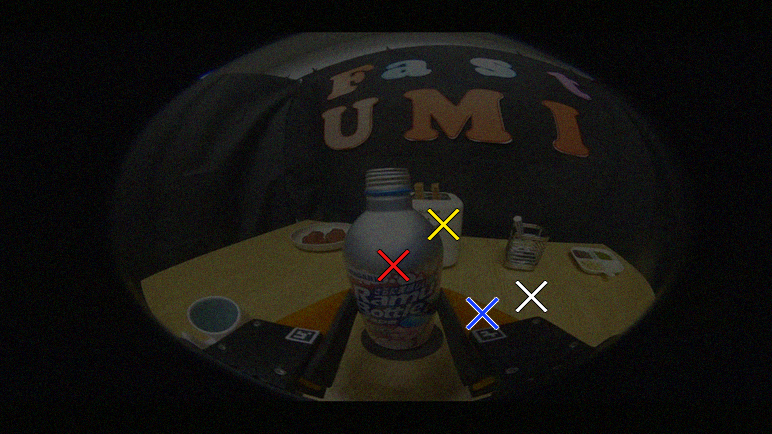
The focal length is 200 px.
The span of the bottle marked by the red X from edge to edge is 59 mm.
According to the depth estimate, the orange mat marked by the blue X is 102 mm from the camera.
